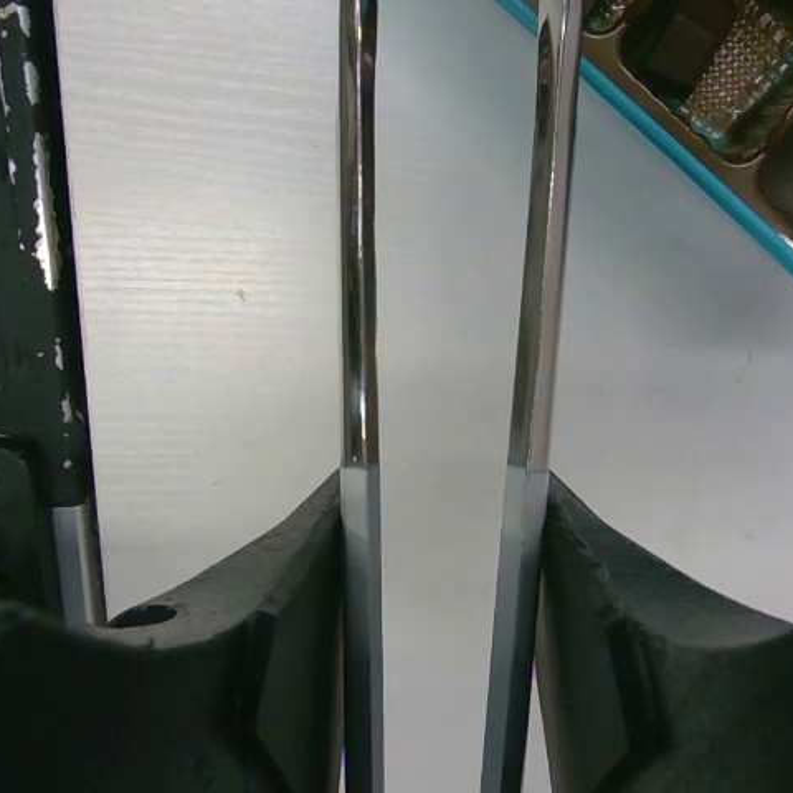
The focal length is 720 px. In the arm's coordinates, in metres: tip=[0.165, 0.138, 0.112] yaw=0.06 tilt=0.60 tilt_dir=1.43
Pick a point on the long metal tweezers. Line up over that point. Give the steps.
Long metal tweezers: at (359, 478)
Where the gripper would land: (405, 356)
Error right in the image ≈ -0.017 m
Error up in the image ≈ 0.009 m, after correcting for the viewing angle (in raw pixels, the point is below the landing spot)
Image right, in the arm's axes = (cos(yaw), sin(yaw)) = (cos(0.06), sin(0.06)) = (0.998, 0.060)
Image up, in the arm's axes = (-sin(yaw), cos(yaw)) = (-0.060, 0.998)
Move = error right * image right + error up * image up = -0.017 * (0.998, 0.060) + 0.009 * (-0.060, 0.998) = (-0.018, 0.008) m
New position = tip + move = (0.165, 0.138) + (-0.018, 0.008) = (0.147, 0.146) m
Length of the move = sqrt((-0.018)^2 + 0.008^2) = 0.01970 m
Lined up before the move (within 0.02 m)? 0.01970 < 0.02, so yes
